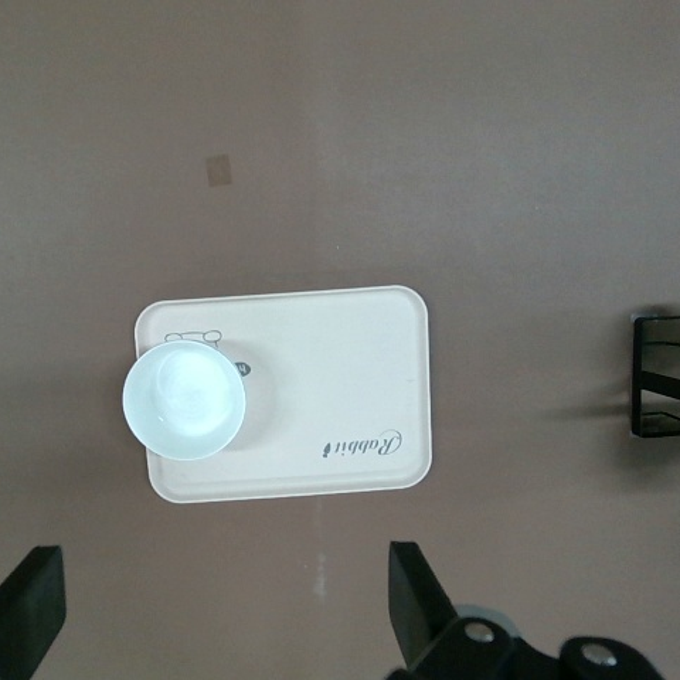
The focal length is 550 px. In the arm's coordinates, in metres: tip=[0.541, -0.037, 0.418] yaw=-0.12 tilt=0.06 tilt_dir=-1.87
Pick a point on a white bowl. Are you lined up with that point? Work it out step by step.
White bowl: at (184, 397)
Going straight down, the gripper lands at: (258, 346)
Error right in the image ≈ -0.078 m
Error up in the image ≈ -0.050 m
Image right, in the arm's axes = (cos(yaw), sin(yaw)) = (cos(-0.12), sin(-0.12)) = (0.993, -0.120)
Image up, in the arm's axes = (-sin(yaw), cos(yaw)) = (0.120, 0.993)
Move = error right × image right + error up × image up = -0.078 × (0.993, -0.120) + (-0.050) × (0.120, 0.993) = (-0.083, -0.040) m
Target = tip + move = (0.541, -0.037) + (-0.083, -0.040) = (0.458, -0.077) m
Length of the move = √((-0.083)² + (-0.040)²) = 0.092 m
Lined up (within 0.02 m)? 0.092 ≥ 0.02, so no
